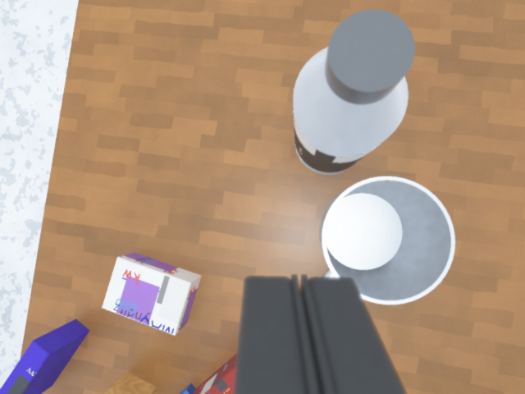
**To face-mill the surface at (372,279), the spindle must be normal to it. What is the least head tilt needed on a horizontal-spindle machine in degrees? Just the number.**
6

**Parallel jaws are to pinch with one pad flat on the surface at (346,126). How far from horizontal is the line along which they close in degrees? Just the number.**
28

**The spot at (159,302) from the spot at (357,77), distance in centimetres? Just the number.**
21.1

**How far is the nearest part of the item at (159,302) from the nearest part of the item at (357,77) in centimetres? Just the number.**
12.9

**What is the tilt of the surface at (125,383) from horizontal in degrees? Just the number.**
90

